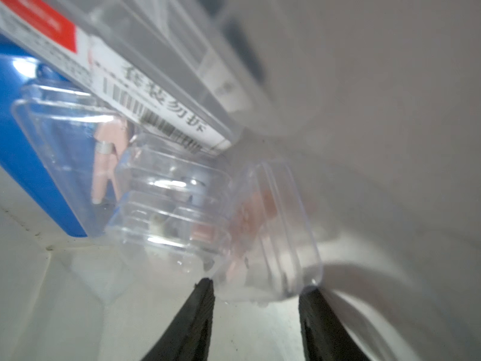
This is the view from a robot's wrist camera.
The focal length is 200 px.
end effector centering move for the red label (centimetres; use signs: + is left and down): [5.6, -9.9]
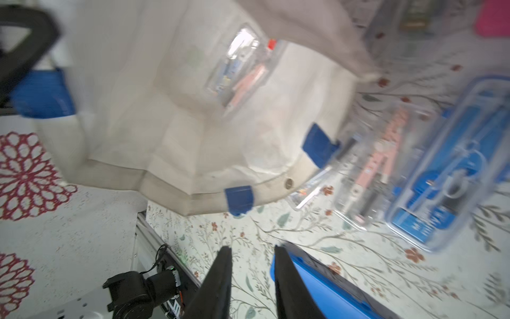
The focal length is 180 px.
end effector centering move for the blue-lidded case seen at (463, 162) (centimetres; use signs: + is left and down): [-19.4, -1.0]
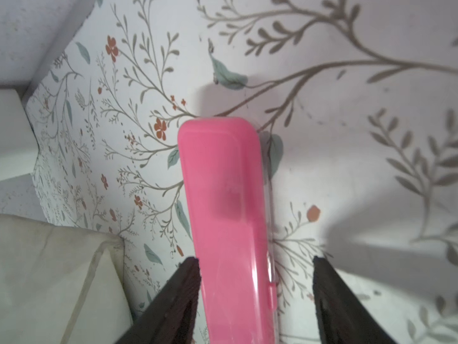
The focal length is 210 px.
end effector centering move for the pink case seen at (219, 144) (centimetres; positive means left and down): [1.8, -4.6]
